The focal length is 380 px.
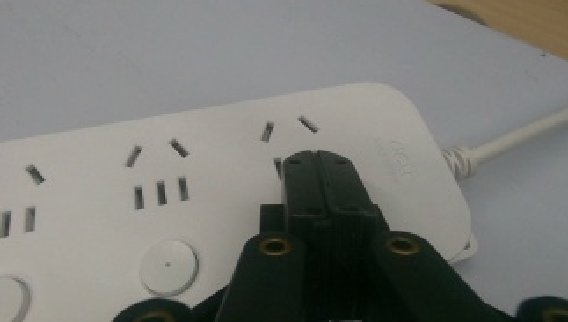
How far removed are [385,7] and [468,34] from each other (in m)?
0.046

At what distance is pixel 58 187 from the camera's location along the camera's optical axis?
0.109 m

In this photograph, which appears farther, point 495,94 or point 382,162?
point 495,94

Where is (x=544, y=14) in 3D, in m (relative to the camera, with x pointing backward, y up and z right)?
(-0.248, 0.093, 0.166)

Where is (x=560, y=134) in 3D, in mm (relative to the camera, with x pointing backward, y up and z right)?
(-175, 12, 124)

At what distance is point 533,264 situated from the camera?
0.466 feet

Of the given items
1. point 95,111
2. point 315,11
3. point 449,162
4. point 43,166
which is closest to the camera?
point 43,166

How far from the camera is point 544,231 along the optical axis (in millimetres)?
149

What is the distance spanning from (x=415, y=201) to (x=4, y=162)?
124 mm

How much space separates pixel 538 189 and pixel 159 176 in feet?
0.490

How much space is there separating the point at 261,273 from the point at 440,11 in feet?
0.658

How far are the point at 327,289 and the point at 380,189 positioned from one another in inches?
1.87

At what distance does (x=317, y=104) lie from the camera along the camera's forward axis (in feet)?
0.433

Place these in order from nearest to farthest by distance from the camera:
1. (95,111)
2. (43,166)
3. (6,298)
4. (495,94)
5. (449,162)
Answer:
(6,298), (43,166), (449,162), (95,111), (495,94)

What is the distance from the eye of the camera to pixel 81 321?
0.092m

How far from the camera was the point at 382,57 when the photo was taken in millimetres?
191

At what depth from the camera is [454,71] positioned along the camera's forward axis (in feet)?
0.621

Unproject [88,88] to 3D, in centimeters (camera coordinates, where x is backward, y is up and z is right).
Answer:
(-16.6, 3.2, -8.7)

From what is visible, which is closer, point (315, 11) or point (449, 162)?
point (449, 162)

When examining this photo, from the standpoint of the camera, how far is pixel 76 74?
0.559ft

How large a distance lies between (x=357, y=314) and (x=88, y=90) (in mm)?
148

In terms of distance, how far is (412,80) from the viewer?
0.184 meters

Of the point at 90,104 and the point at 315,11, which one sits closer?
the point at 90,104
